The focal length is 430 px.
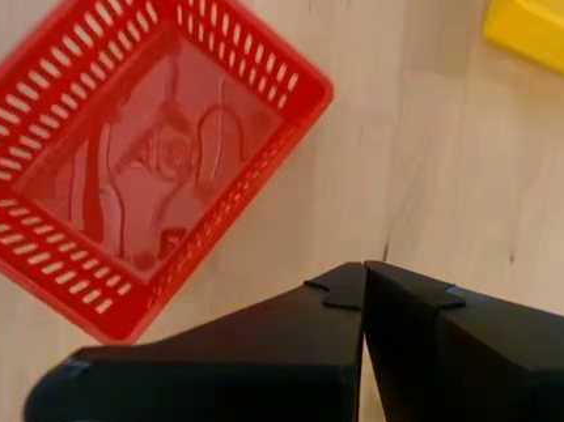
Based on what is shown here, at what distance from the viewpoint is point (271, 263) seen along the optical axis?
25.5 cm

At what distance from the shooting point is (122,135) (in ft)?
0.802

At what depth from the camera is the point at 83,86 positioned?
23.0cm

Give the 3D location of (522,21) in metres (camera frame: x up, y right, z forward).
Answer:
(0.110, 0.139, 0.230)

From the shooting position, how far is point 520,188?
0.276 m

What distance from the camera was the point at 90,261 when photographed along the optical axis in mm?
239

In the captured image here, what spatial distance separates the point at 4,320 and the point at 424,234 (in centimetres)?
24.5

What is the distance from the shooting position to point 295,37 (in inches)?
10.09

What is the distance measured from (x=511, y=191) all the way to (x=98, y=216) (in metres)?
0.259

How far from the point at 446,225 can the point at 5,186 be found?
0.834ft

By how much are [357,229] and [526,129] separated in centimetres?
13.9

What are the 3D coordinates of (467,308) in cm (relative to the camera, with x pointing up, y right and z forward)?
(-1.5, 2.9, 6.3)

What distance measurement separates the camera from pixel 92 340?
243 millimetres

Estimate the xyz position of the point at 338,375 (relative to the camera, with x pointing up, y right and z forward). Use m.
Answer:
(-0.014, 0.005, 0.035)

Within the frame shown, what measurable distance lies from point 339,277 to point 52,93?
0.620 feet

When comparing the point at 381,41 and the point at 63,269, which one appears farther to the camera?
the point at 381,41

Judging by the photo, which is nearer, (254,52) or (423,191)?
(254,52)

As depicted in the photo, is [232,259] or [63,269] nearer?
[63,269]

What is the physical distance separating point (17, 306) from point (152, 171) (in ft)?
0.329

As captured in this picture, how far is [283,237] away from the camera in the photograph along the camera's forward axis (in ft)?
0.840

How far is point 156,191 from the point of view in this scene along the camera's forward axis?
9.71 inches
